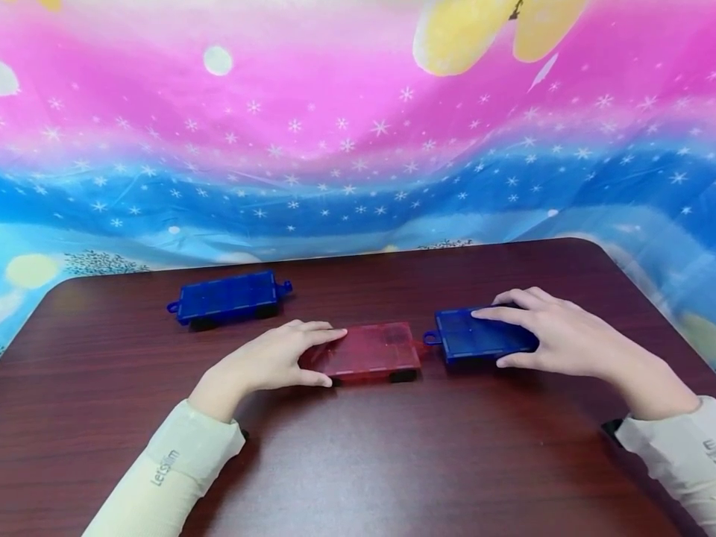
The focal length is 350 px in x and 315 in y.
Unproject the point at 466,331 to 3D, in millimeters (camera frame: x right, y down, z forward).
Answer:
(136, 88, 453)

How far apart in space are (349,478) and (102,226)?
512mm

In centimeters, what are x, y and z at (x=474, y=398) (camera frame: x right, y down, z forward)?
(14.9, 18.7, 46.3)

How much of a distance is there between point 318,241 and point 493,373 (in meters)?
0.333

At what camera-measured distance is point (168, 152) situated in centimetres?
42.9

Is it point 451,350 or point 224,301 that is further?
point 224,301

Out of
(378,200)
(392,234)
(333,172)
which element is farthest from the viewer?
(392,234)

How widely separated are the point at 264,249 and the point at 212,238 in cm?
8.7

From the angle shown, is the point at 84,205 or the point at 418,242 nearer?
the point at 84,205

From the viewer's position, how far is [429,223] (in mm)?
602

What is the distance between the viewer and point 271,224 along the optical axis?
517 millimetres

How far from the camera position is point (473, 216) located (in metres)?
0.609

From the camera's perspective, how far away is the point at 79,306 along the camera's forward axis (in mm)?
569

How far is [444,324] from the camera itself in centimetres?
46.4

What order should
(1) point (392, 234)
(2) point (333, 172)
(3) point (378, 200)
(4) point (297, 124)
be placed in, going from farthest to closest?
(1) point (392, 234), (3) point (378, 200), (2) point (333, 172), (4) point (297, 124)

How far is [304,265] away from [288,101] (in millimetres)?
351

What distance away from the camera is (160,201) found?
50.5 cm

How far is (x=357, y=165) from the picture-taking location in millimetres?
429

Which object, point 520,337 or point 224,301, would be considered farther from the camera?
point 224,301

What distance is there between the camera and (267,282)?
549 millimetres

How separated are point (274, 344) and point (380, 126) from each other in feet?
0.951

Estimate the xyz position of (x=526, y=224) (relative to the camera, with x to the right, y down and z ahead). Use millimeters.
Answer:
(290, -84, 626)

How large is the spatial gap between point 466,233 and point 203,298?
460 millimetres
